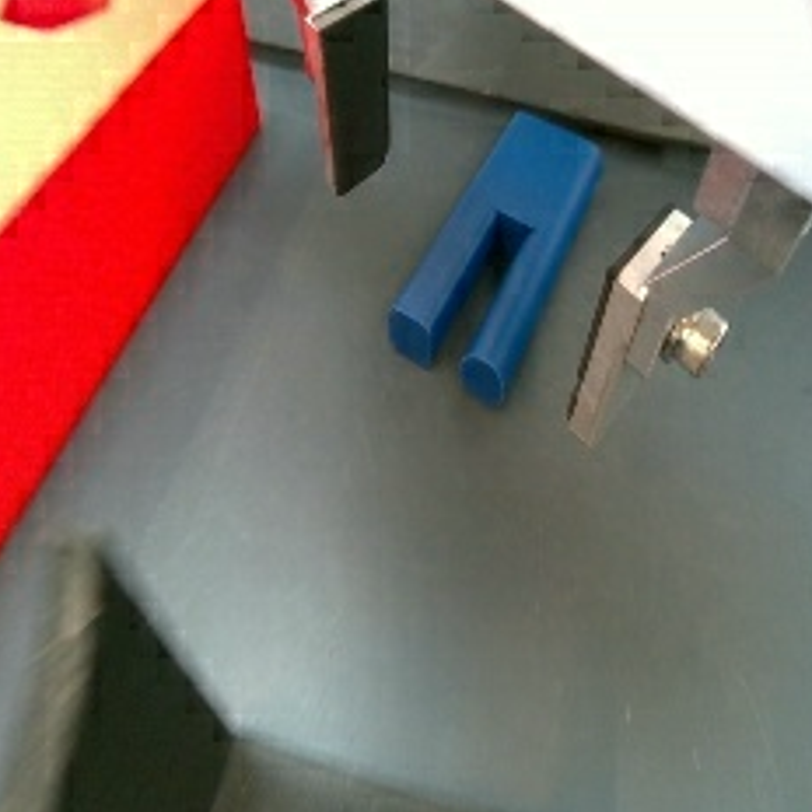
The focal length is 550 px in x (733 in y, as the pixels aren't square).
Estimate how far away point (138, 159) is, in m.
0.166
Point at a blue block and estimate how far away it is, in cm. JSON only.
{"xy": [530, 197], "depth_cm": 19.6}
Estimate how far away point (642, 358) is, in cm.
11.0
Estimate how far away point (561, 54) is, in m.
0.234
